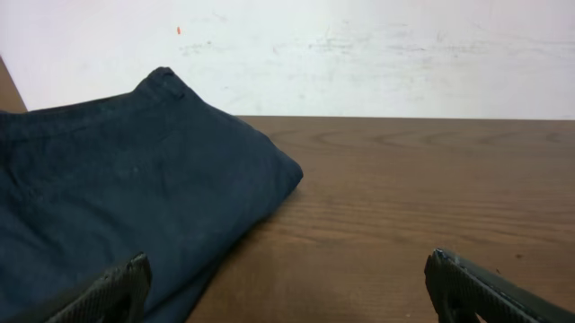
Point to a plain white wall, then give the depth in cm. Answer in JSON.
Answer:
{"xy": [405, 54], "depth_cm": 54.6}

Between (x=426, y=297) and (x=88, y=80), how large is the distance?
2.205ft

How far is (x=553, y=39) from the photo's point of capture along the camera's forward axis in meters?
0.531

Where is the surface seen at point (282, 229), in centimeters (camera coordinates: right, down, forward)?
(-0.8, 7.7, 33.3)

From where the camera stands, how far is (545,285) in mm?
275

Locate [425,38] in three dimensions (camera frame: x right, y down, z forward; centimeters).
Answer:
(24.9, -22.8, 53.1)

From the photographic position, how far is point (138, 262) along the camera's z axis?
8.7cm

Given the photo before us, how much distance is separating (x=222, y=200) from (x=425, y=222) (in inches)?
9.53

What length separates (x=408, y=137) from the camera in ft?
1.752

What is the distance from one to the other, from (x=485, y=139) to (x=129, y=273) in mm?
610

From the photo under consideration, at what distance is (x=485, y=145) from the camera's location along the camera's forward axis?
0.512m

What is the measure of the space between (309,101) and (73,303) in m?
0.561

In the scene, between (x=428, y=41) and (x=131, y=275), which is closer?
(x=131, y=275)

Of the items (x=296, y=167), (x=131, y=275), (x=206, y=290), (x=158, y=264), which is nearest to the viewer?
(x=131, y=275)

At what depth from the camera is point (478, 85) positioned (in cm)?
57.5

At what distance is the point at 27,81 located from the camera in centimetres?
57.5

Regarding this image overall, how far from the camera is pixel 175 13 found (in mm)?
513

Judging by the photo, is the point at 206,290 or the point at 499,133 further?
the point at 499,133
